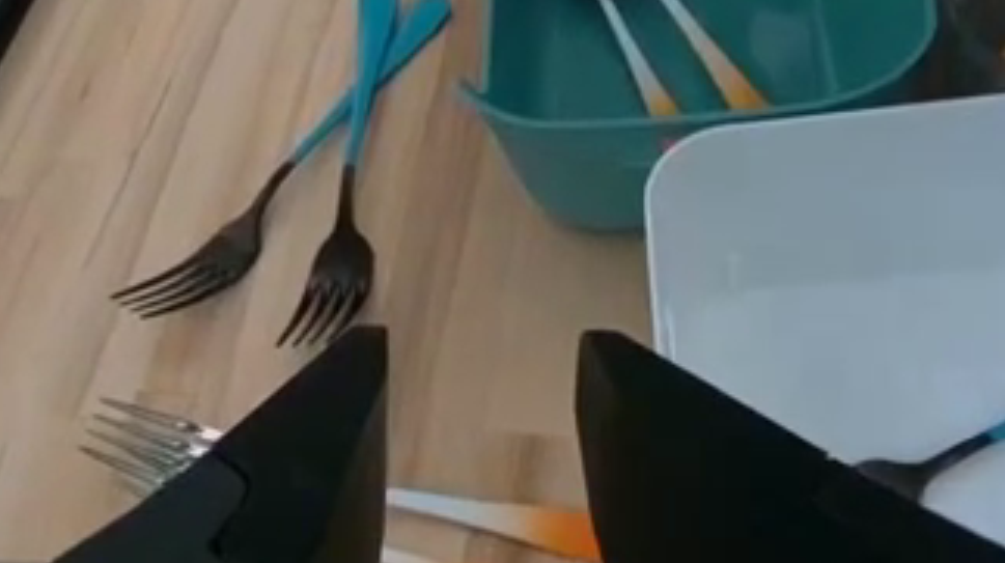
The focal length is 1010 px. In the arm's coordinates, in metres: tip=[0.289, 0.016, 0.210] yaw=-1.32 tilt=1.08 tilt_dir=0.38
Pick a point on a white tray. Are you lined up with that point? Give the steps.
White tray: at (916, 259)
Where the gripper would land if lowered vertically: below the picture
Offset right in the picture ≈ 0.108 m
Offset up in the picture ≈ 0.141 m
Picture right, in the arm's axes = (cos(yaw), sin(yaw)) = (cos(-1.32), sin(-1.32)) = (0.248, -0.969)
Picture up, in the arm's axes = (-sin(yaw), cos(yaw)) = (0.969, 0.248)
Move = offset right * picture right + offset up * picture up = 0.108 * (0.248, -0.969) + 0.141 * (0.969, 0.248) = (0.163, -0.070) m
New position = tip + move = (0.289, 0.016) + (0.163, -0.070) = (0.452, -0.054) m
Distance to move = sqrt(0.163^2 + (-0.070)^2) = 0.177 m
Lined up (within 0.02 m)? 0.177 >= 0.02, so no
